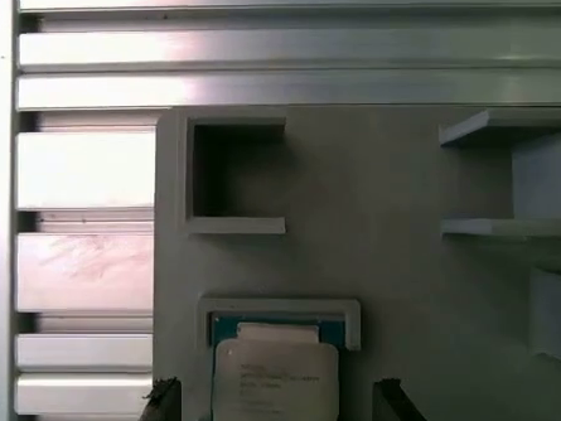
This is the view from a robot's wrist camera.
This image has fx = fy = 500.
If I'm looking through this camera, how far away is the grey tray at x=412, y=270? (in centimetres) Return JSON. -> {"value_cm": 19.1}
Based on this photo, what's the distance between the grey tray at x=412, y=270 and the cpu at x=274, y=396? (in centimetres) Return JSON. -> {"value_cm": 6.9}
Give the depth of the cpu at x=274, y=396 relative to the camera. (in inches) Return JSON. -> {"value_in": 6.8}
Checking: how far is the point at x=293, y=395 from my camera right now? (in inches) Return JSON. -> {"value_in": 6.8}
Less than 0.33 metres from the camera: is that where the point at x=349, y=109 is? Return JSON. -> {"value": true}
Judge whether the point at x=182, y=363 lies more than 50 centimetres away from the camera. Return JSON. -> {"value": false}
